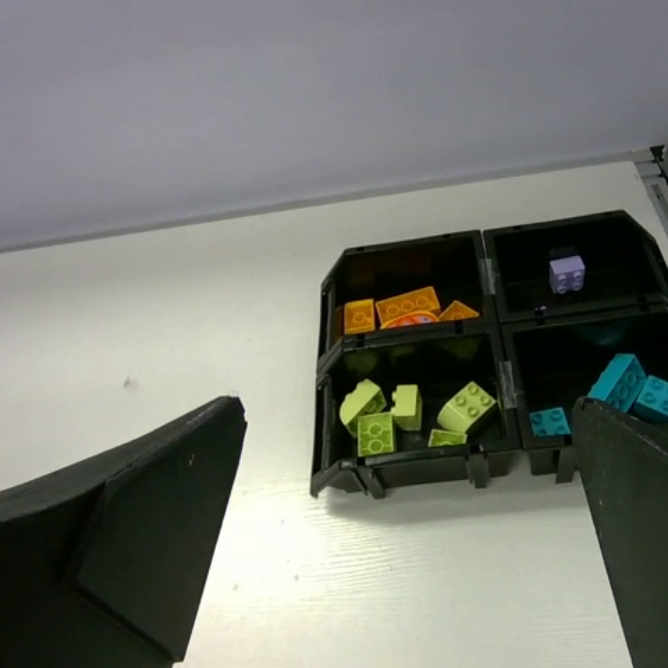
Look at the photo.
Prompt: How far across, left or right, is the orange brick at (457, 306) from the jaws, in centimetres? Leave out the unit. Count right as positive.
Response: +5.2

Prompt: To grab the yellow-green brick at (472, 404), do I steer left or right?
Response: right

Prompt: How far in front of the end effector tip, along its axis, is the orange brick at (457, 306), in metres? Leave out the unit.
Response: 0.311

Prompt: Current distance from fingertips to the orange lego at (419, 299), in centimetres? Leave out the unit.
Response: 43.3

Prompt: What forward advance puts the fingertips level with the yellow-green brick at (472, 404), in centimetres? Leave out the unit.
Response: 19.5

